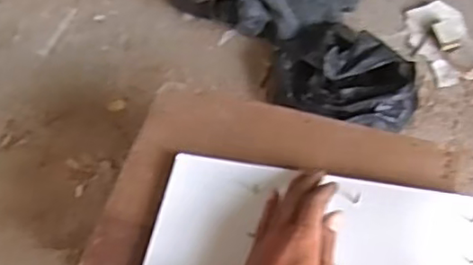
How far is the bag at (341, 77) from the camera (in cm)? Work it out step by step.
Edges: (272, 55), (418, 91)
Real size: about 21.1 cm
Apparent size = sqrt((418 - 272)^2 + (91 - 55)^2) = 150 px
Focal length: about 610 px
Depth = focal length * real size / apparent size = 610 * 21.1 / 150 = 85.8 cm
